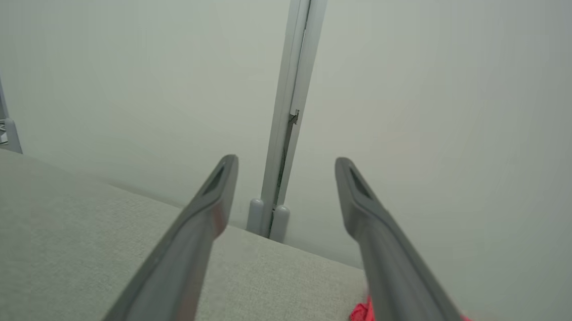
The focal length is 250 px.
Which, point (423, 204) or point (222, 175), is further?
point (423, 204)

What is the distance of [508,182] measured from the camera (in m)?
0.474

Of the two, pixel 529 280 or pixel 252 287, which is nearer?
pixel 252 287

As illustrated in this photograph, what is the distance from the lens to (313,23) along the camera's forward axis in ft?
1.512

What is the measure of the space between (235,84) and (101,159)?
53.9cm

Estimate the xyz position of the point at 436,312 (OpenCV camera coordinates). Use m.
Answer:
(0.033, 0.034, 0.054)

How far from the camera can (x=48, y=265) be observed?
0.870 feet

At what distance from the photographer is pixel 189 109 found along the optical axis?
1.989ft

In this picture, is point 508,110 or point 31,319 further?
point 508,110

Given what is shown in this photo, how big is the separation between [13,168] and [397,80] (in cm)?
71.3

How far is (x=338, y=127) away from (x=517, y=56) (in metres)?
0.329

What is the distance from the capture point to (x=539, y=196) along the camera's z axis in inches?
18.41

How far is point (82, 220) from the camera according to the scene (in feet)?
1.100

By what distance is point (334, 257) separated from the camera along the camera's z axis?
2.187ft

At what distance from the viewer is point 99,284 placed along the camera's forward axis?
10.20 inches

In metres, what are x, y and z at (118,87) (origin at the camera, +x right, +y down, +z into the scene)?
(-0.446, -0.194, 0.642)

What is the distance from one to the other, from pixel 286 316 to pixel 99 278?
0.205 metres

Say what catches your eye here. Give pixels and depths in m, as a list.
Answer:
- garment [363,318]: 0.266 m
